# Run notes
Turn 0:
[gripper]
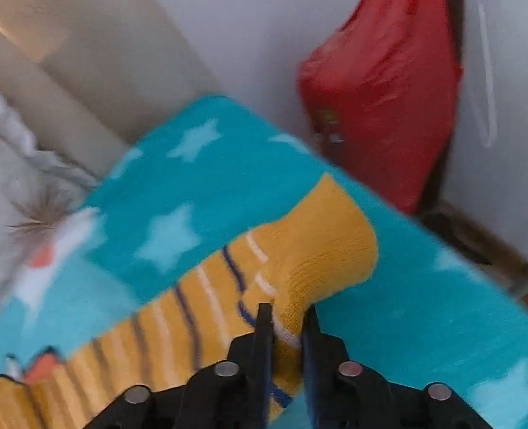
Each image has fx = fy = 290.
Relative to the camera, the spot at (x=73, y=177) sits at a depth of 28.9 centimetres.
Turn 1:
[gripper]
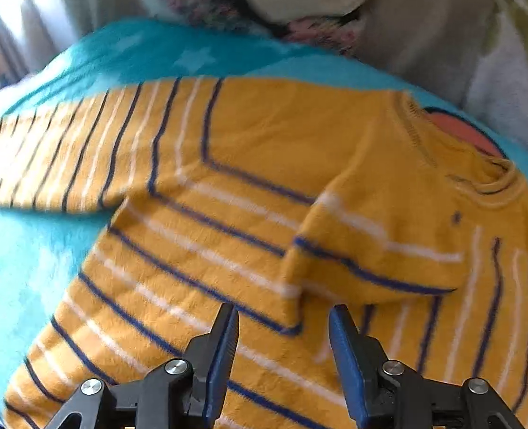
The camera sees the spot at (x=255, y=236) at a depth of 18.5 centimetres.
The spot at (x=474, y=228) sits 17.9 centimetres from the camera.
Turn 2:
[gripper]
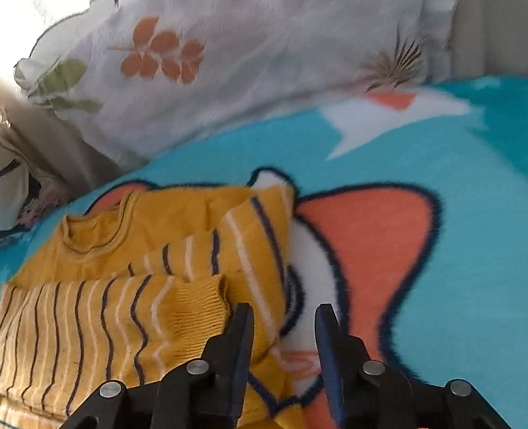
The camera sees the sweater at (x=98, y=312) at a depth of 20.8 centimetres.
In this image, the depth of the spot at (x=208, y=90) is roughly 26.8 centimetres.
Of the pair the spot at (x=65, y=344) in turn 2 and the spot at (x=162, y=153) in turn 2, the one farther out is the spot at (x=162, y=153) in turn 2.
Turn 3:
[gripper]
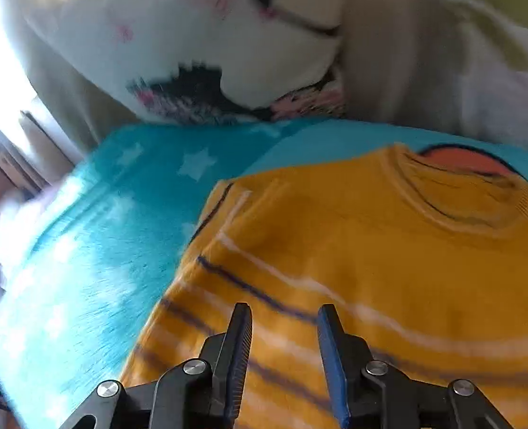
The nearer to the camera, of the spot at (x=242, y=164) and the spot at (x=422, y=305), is the spot at (x=422, y=305).
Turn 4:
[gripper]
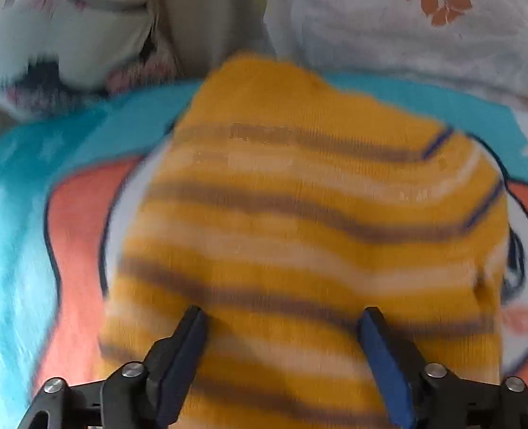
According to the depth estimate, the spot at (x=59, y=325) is 16.2 centimetres from the camera.
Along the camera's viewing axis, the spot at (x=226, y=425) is 8.9 centimetres out.
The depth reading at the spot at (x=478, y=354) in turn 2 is 12.2 centimetres.
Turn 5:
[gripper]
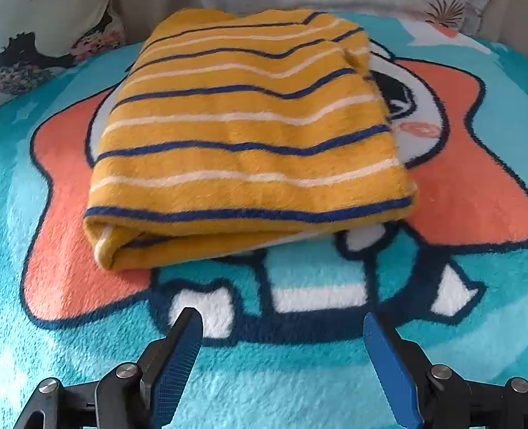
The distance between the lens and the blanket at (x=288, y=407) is 12.5 centimetres.
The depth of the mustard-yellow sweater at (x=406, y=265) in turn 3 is 17.5 centimetres.
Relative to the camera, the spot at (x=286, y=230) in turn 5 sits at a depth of 15.0 centimetres.
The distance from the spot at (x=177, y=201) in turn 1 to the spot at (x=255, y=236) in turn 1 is 6.3 centimetres.
